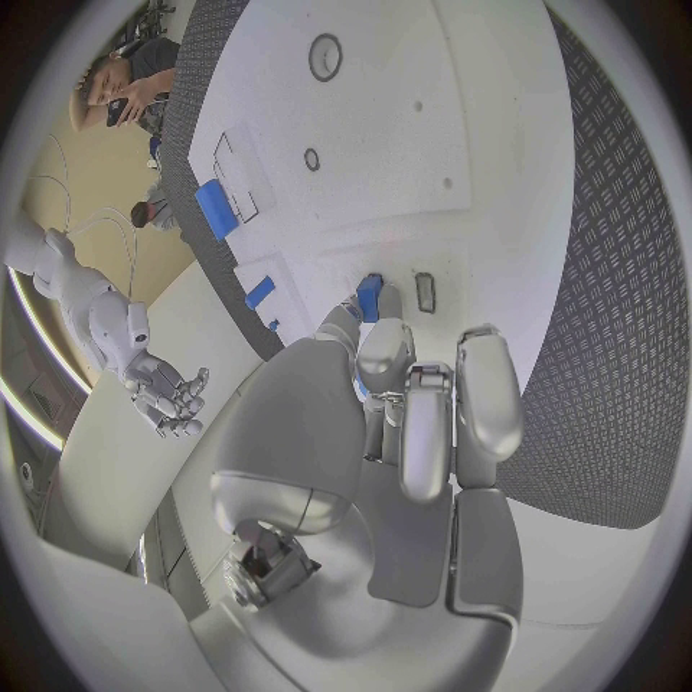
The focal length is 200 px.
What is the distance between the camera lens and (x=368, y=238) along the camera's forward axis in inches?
4.88

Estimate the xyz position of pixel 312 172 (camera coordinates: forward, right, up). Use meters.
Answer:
(0.114, -0.026, 0.096)

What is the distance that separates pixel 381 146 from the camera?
81 mm

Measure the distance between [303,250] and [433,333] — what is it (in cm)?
12.9

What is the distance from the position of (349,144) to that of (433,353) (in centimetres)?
13.1

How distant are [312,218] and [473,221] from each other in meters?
0.12

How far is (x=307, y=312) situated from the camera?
0.24 metres

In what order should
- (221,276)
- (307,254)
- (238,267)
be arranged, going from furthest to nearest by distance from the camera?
(221,276) → (238,267) → (307,254)

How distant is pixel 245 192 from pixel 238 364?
5.110ft

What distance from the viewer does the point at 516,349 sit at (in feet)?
0.33

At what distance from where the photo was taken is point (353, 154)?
0.299 ft

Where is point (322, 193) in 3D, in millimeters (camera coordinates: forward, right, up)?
(121, -19, 85)

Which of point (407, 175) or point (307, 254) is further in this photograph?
point (307, 254)

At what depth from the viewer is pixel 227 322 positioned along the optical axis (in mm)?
1333

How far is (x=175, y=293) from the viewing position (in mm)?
1022

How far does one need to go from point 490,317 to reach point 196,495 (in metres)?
1.72

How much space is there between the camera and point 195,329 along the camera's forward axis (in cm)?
115.8

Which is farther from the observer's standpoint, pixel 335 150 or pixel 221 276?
pixel 221 276

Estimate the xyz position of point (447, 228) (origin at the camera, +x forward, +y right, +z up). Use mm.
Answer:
(89, 51, 50)

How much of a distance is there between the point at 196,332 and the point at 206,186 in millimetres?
1358

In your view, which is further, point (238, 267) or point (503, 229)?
point (238, 267)

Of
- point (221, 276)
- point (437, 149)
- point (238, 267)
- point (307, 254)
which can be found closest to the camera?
point (437, 149)

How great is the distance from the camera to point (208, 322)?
1227 mm
